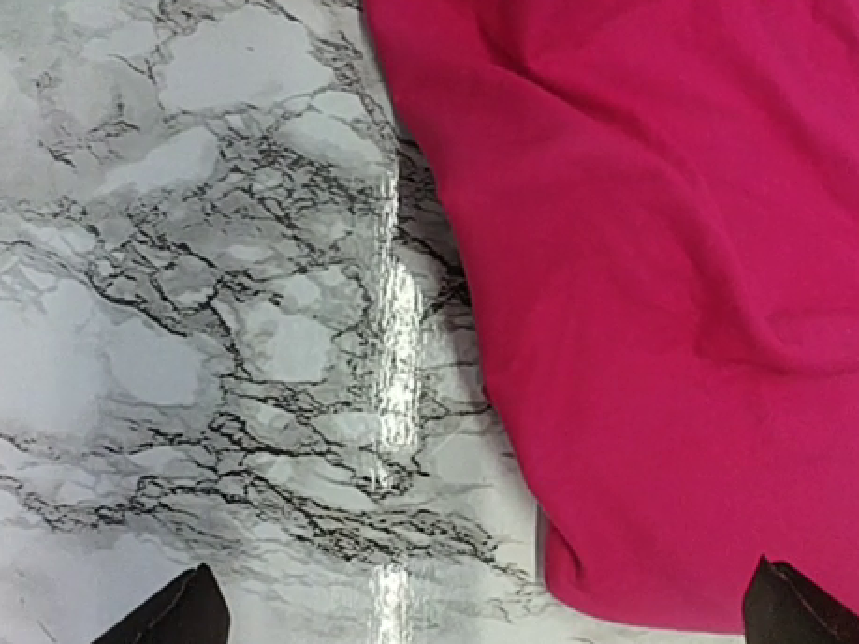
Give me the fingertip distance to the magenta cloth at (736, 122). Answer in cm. 22.3 centimeters
